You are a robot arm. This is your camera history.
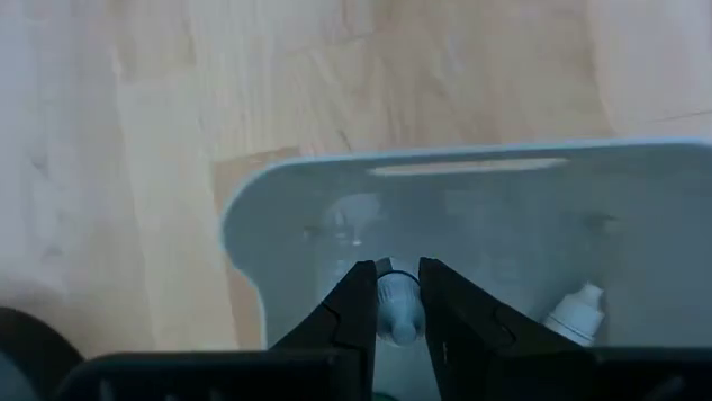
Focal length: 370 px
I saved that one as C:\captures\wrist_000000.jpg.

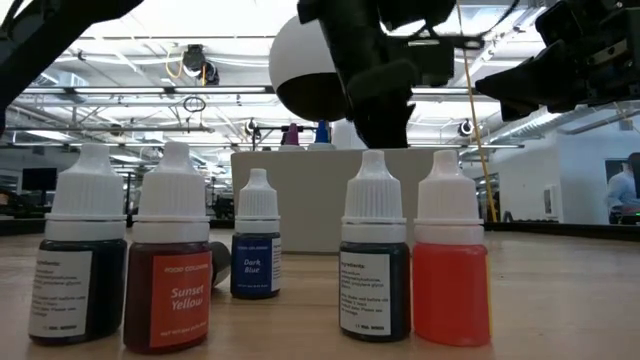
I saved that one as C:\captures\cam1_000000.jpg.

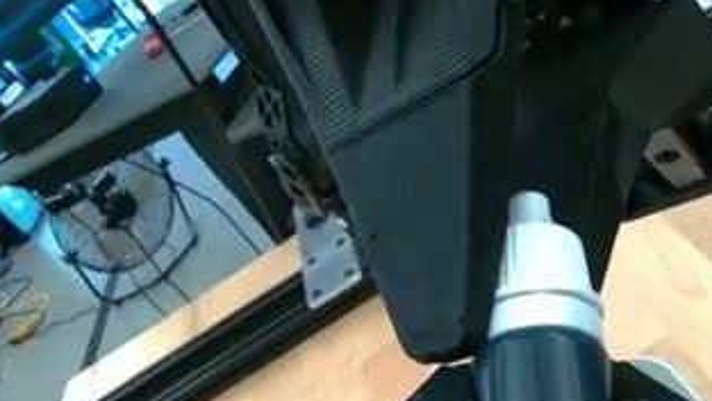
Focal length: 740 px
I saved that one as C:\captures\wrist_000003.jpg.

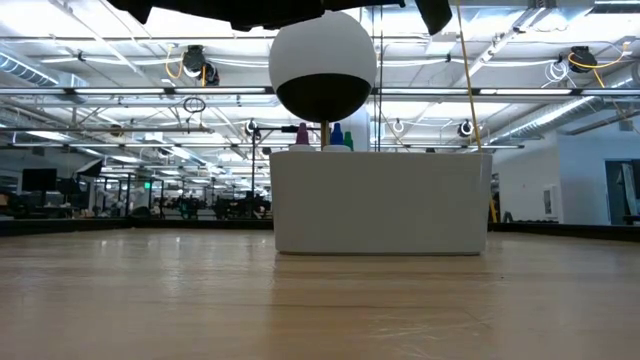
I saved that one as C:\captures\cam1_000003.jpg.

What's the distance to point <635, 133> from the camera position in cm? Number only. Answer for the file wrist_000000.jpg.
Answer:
15
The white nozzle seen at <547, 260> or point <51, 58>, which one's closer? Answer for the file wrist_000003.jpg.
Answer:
white nozzle seen at <547, 260>
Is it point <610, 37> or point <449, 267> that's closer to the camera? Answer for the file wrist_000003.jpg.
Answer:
point <449, 267>
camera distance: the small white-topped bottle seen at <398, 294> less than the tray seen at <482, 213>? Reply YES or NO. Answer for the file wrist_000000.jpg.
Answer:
YES
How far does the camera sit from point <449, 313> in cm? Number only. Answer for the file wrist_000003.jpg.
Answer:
9
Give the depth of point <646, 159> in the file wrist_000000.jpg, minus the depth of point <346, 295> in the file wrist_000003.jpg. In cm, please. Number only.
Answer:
-45
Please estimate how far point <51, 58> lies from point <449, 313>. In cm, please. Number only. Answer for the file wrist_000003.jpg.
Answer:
118
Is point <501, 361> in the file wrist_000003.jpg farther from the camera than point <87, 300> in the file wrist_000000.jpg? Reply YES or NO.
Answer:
NO
